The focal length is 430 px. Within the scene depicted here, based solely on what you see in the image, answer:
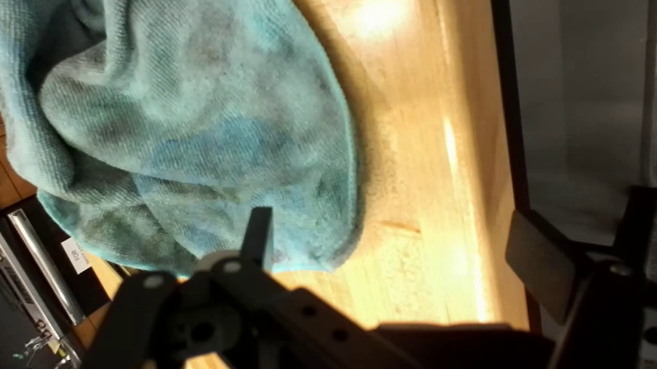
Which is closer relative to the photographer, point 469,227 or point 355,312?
point 469,227

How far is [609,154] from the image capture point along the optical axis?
1.025 meters

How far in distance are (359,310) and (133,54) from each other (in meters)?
0.180

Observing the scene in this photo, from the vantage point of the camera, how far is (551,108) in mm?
1046

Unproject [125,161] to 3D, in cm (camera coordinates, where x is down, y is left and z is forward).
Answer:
(-1.2, 10.6, 22.0)

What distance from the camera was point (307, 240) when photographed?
0.222 meters

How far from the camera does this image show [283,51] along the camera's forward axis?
173 mm

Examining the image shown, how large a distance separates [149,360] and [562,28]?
109.6 cm

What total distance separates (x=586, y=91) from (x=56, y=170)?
107.0 cm

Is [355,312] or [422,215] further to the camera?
[355,312]

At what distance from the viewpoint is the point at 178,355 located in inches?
4.31

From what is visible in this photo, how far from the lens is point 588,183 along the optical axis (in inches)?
42.62

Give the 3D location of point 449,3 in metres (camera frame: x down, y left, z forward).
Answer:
(-0.056, -0.038, 0.135)

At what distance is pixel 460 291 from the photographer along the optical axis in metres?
0.188

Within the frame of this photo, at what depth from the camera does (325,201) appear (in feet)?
0.676

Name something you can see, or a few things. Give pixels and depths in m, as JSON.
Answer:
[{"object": "wooden bench", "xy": [412, 164], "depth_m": 0.171}, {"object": "blue towel", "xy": [213, 112], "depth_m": 0.212}]

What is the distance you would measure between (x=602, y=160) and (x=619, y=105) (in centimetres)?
13.9

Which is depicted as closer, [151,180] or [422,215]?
[422,215]
